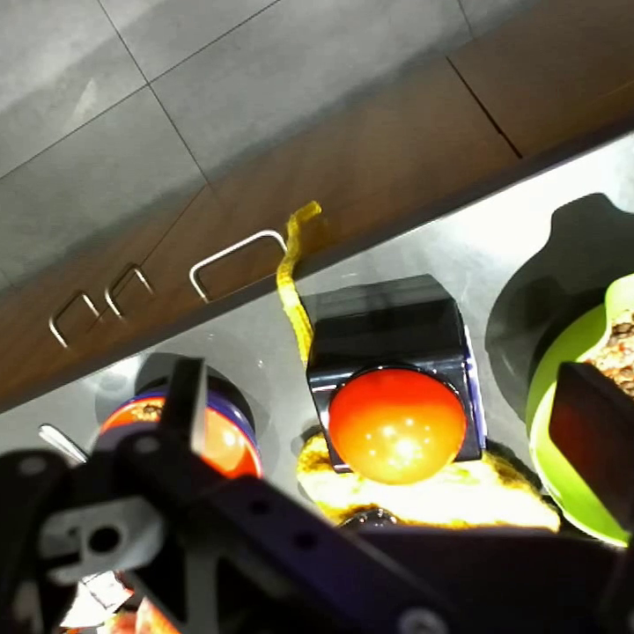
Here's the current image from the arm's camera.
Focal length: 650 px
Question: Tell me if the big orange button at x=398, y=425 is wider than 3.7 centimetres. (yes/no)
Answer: yes

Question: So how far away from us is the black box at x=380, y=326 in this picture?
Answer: approximately 18.6 inches

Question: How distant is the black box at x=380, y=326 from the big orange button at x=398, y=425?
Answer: approximately 3.6 inches

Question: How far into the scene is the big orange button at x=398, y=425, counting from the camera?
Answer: approximately 16.0 inches

